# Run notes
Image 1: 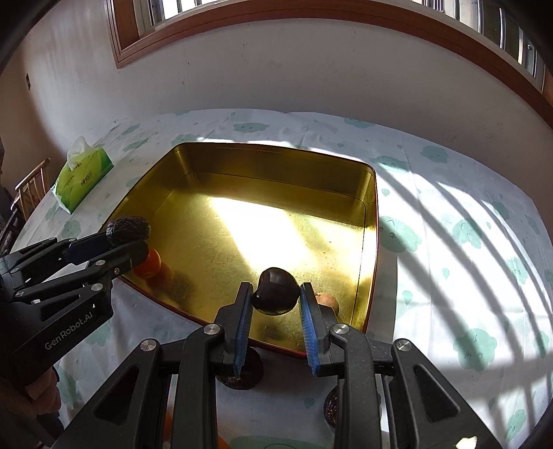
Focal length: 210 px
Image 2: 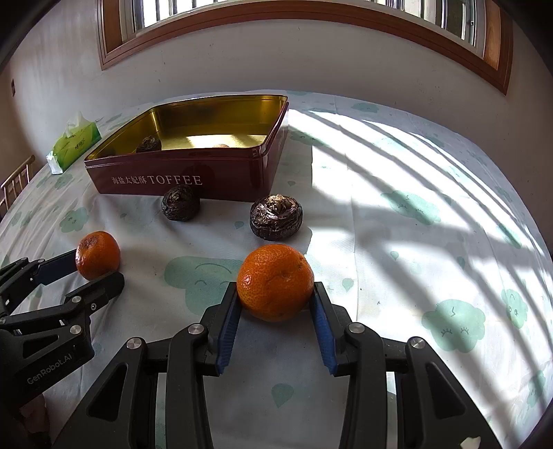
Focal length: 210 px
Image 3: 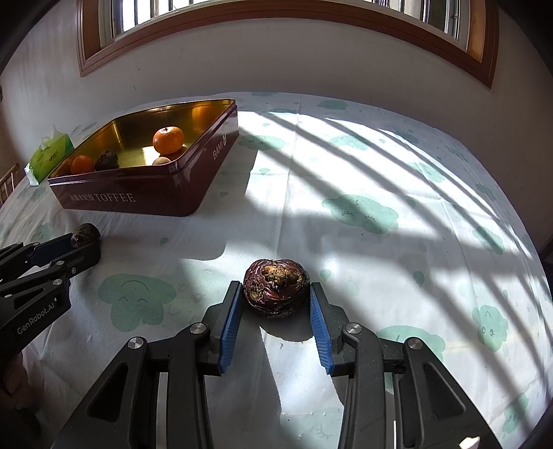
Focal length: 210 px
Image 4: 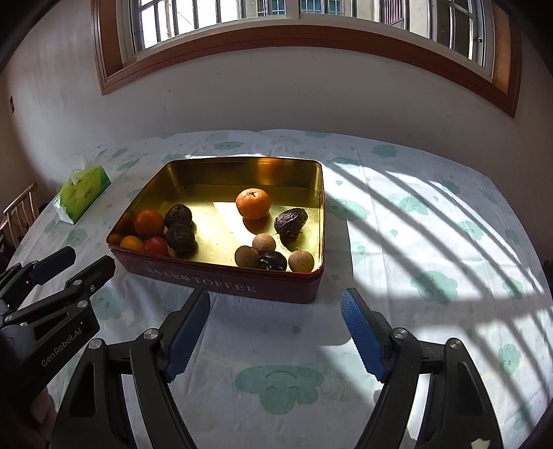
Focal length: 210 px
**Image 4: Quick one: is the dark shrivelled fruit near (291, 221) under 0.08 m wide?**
yes

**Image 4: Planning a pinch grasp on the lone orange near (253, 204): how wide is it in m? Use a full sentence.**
For the lone orange near (253, 204), the width is 0.041 m.

